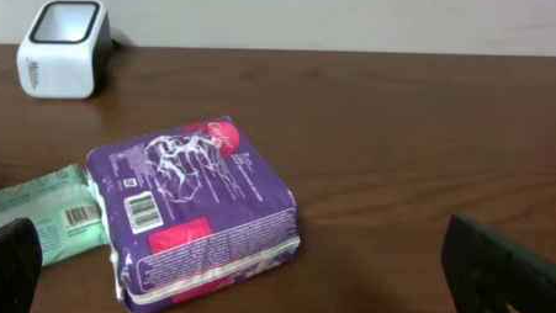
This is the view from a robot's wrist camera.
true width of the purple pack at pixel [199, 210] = 0.114 metres
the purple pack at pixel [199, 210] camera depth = 0.240 metres
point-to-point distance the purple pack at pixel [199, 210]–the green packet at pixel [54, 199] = 0.117 metres
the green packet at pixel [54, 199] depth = 0.285 metres
